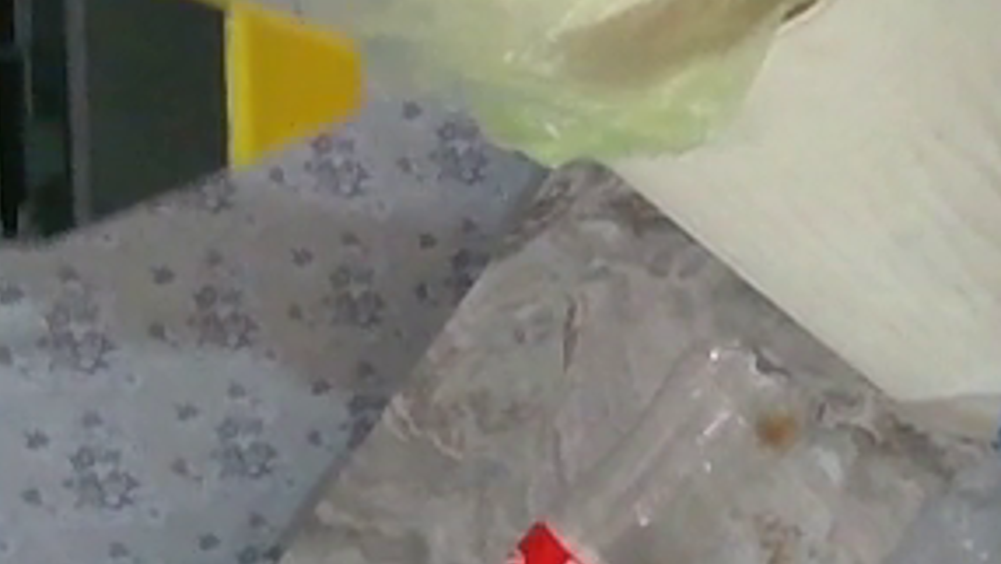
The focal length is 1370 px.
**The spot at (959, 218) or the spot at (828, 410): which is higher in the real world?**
the spot at (959, 218)

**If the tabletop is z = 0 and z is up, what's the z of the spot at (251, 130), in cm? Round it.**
34 cm

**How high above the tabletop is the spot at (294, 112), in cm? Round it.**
33 cm

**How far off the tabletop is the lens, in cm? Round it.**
44 cm

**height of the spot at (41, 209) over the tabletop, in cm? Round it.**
36 cm

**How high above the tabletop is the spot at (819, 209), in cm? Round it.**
17 cm

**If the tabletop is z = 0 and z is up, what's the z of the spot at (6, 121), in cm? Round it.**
37 cm

